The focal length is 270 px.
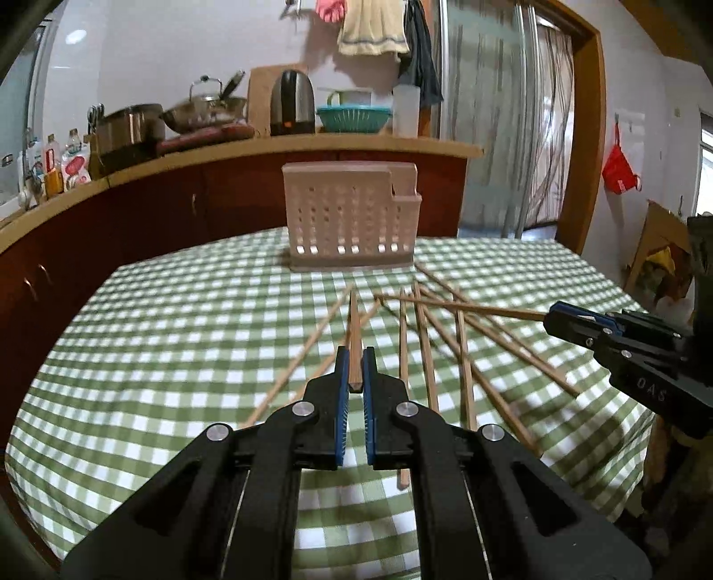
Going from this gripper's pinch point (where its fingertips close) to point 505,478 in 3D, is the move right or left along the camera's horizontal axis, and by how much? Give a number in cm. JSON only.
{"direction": "right", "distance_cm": 3.3}

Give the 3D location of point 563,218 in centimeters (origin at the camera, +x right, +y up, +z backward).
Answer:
(167.3, 56.4, -171.1)

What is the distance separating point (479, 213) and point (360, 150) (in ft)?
4.238

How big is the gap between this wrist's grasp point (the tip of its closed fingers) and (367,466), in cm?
9.2

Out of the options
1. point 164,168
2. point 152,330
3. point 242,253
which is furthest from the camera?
point 164,168

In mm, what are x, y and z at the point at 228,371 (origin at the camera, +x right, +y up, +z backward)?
(-117, -77, -225)

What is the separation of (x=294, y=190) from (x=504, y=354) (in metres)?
0.311

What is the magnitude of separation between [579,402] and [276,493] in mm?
281

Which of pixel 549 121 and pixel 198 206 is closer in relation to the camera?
pixel 198 206

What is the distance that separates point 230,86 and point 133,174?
0.370 meters

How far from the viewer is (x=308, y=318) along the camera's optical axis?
0.299 metres

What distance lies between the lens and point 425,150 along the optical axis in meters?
0.643

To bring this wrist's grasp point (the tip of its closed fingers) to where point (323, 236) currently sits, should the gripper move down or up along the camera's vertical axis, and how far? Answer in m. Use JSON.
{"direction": "up", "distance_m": 0.104}

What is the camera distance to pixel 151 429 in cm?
15.8

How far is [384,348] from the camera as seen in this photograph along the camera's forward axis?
0.262 meters

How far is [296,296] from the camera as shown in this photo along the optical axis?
0.335 metres

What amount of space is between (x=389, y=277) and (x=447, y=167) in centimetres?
49.9

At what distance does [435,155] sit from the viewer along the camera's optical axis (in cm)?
67.0

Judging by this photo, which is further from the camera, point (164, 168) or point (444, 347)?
point (164, 168)

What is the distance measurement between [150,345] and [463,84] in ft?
5.947

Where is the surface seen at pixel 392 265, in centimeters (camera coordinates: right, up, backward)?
(5.3, 3.4, -40.0)

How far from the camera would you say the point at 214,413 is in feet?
0.606

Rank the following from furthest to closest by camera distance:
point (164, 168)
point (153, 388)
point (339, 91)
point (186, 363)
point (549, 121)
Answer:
point (549, 121), point (339, 91), point (164, 168), point (186, 363), point (153, 388)

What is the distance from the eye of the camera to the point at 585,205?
1.420 meters

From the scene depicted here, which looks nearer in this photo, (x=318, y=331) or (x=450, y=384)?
(x=450, y=384)

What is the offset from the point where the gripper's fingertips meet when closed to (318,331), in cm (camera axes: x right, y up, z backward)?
(-3.8, -0.9, -14.7)

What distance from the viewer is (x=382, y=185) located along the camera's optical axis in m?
0.330
